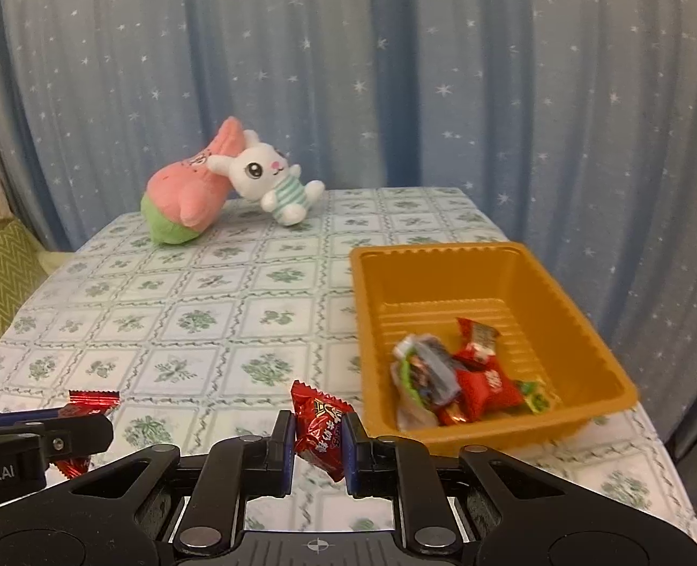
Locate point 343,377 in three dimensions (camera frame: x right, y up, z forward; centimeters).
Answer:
(-0.5, -8.9, 37.1)

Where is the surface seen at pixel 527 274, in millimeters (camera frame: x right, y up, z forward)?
(204, 13, 425)

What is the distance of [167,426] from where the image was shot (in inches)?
12.64

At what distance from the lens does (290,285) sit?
51.1cm

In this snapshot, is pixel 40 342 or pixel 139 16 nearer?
pixel 40 342

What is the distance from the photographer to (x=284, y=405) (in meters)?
0.344

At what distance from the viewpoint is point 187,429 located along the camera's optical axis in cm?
31.9

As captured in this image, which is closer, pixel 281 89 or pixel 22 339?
pixel 22 339

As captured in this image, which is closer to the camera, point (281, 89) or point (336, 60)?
point (336, 60)

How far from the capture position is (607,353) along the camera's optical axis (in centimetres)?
28.5

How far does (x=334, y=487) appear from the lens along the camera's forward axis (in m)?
0.270

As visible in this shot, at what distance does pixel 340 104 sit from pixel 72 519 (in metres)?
0.856

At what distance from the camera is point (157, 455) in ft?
0.256

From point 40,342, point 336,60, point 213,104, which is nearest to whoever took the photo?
point 40,342

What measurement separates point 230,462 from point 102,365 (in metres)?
0.413

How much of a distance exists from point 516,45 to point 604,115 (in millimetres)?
240

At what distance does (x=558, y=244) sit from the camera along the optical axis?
0.894m

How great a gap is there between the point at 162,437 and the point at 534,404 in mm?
328

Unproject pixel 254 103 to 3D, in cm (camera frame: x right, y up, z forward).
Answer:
(-21.4, 43.2, 87.1)

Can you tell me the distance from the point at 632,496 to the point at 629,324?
98.9 centimetres

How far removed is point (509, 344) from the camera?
1.320 ft

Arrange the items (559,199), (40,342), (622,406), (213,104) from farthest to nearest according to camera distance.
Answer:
(213,104), (559,199), (40,342), (622,406)

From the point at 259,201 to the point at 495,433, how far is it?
21.35 inches
